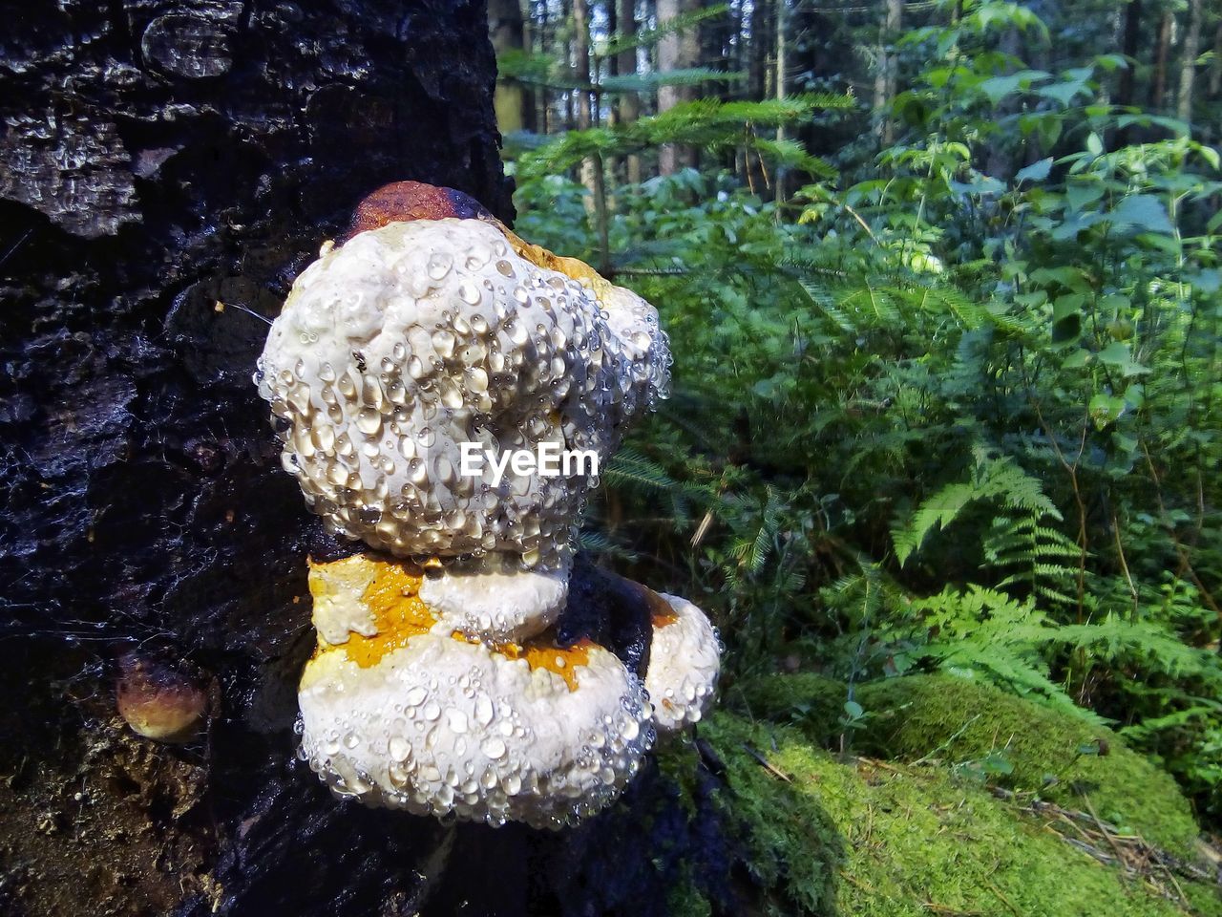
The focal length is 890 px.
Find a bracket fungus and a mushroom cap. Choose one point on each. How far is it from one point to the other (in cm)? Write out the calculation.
Bracket fungus: pixel (456, 535), depth ≈ 22.8 cm
Mushroom cap: pixel (453, 384), depth ≈ 21.5 cm
Difference across the image ≈ 3.8 cm
Depth difference = 22.8 - 21.5 = 1.3 cm
Distance = √(difference across the image² + depth difference²) = √(3.8² + 1.3²) = 4.0 cm
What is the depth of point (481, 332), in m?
0.210
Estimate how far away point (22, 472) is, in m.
0.204
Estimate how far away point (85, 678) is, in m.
0.214
